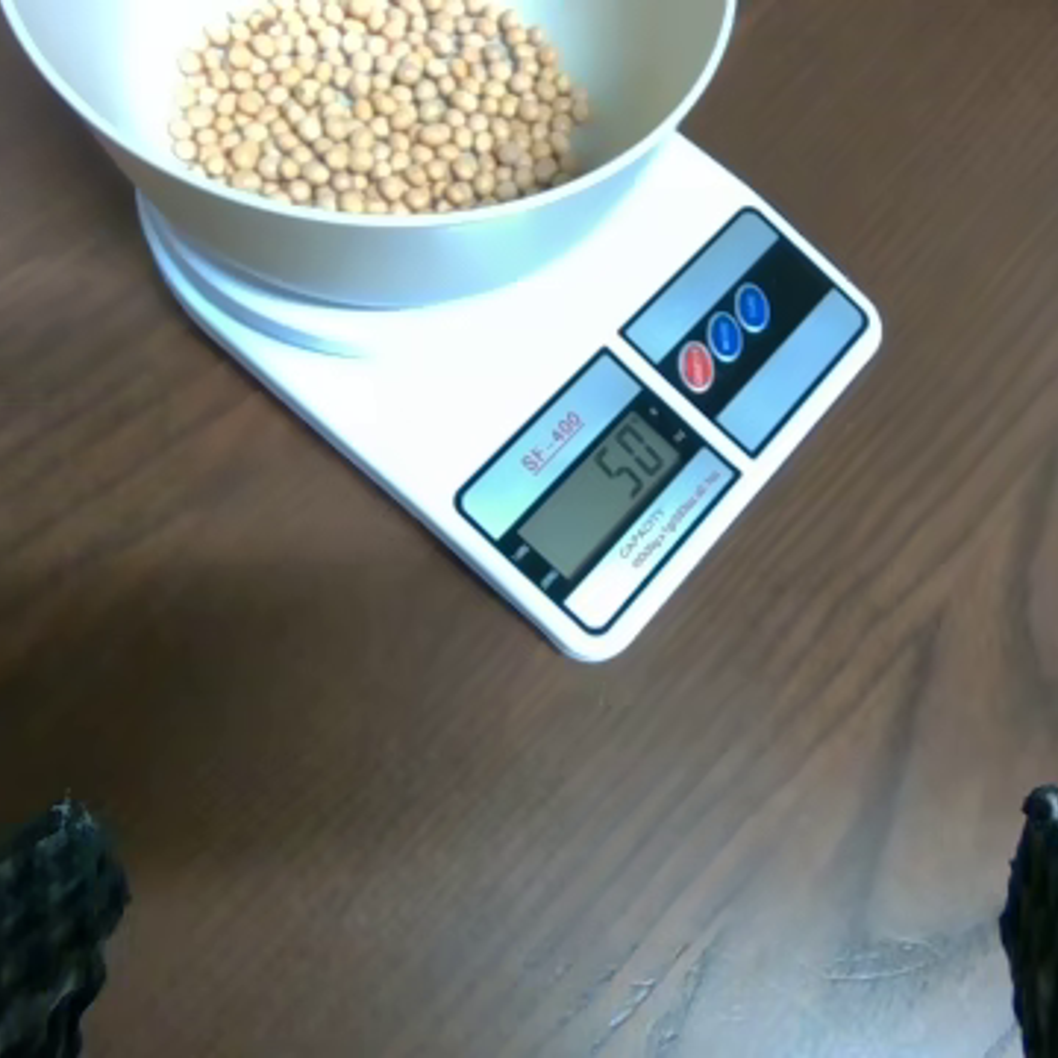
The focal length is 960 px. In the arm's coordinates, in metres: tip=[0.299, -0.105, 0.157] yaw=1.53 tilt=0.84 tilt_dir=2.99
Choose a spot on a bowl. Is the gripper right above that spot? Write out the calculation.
Bowl: pixel (639, 45)
Where the gripper would land: (489, 887)
Offset right in the image ≈ 0.028 m
Offset up in the image ≈ 0.212 m
Image right, in the arm's axes = (cos(yaw), sin(yaw)) = (cos(1.53), sin(1.53)) = (0.041, 0.999)
Image up, in the arm's axes = (-sin(yaw), cos(yaw)) = (-0.999, 0.041)
Move = offset right × image right + offset up × image up = 0.028 × (0.041, 0.999) + 0.212 × (-0.999, 0.041) = (-0.211, 0.037) m
Goal = tip + move = (0.299, -0.105) + (-0.211, 0.037) = (0.088, -0.068) m
Distance to move = √((-0.211)² + 0.037²) = 0.214 m
Lined up (within 0.02 m)? 0.214 ≥ 0.02, so no
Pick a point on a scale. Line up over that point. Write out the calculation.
Scale: pixel (574, 409)
Where the gripper would land: (489, 887)
Offset right in the image ≈ 0.018 m
Offset up in the image ≈ 0.128 m
Image right, in the arm's axes = (cos(yaw), sin(yaw)) = (cos(1.53), sin(1.53)) = (0.041, 0.999)
Image up, in the arm's axes = (-sin(yaw), cos(yaw)) = (-0.999, 0.041)
Move = offset right × image right + offset up × image up = 0.018 × (0.041, 0.999) + 0.128 × (-0.999, 0.041) = (-0.127, 0.023) m
Goal = tip + move = (0.299, -0.105) + (-0.127, 0.023) = (0.172, -0.082) m
Distance to move = √((-0.127)² + 0.023²) = 0.129 m
Lined up before the move (within 0.02 m)? 0.129 ≥ 0.02, so no
